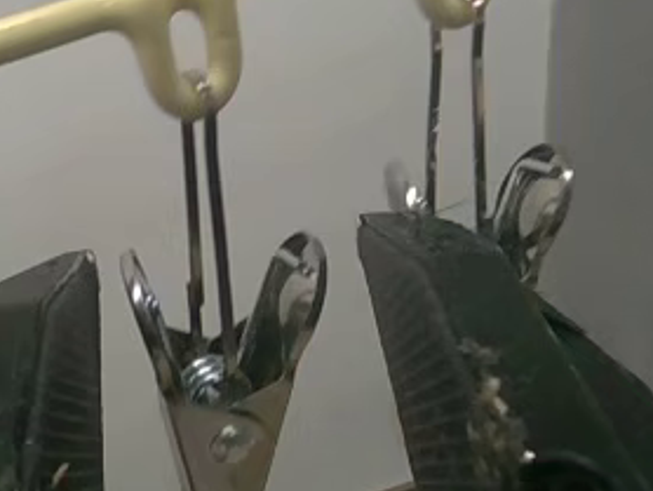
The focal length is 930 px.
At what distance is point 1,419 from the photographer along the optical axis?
7.0 centimetres

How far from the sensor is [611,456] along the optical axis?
0.229ft

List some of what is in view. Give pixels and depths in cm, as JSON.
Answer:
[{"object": "metal clip", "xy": [226, 442], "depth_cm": 13.8}]

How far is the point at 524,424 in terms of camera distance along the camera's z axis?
7.1cm

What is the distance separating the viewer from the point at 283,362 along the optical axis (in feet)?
0.44

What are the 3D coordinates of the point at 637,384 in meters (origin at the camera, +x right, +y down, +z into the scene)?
(0.023, 0.010, 0.076)

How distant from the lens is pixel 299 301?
126 mm

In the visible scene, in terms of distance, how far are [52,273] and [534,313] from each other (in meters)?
0.05

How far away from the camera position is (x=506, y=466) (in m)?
0.07

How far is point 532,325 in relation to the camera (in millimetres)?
79

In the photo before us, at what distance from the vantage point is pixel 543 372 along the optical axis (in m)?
0.07

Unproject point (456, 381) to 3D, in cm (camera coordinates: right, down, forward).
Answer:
(1.0, 1.1, 7.6)
